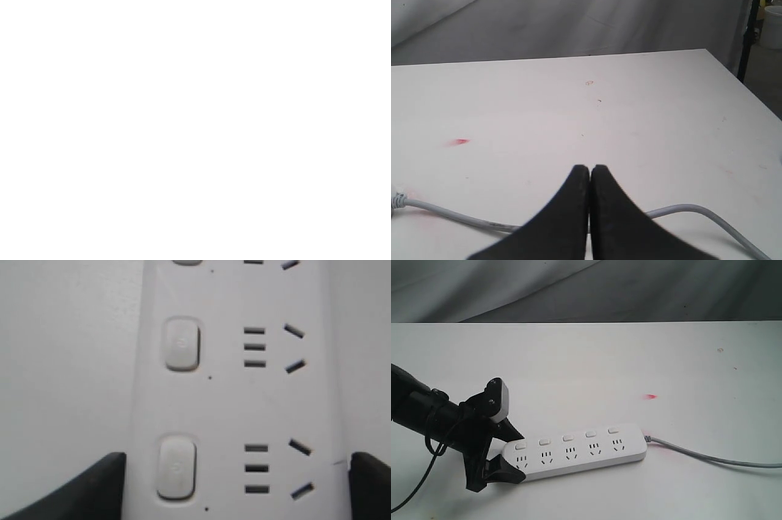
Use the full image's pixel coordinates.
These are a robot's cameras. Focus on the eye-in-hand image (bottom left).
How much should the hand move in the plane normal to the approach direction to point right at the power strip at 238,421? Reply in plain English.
The move is 0.1 cm left and 2.3 cm up.

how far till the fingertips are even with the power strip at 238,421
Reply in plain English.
0.7 cm in the pointing direction.

